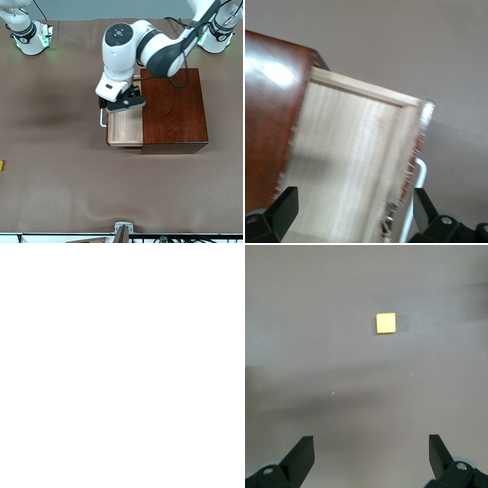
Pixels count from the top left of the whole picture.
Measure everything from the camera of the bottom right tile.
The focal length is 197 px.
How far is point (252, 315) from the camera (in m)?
0.570
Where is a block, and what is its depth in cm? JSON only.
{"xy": [385, 323], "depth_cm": 51.8}
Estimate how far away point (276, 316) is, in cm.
56.8
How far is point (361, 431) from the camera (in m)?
0.604
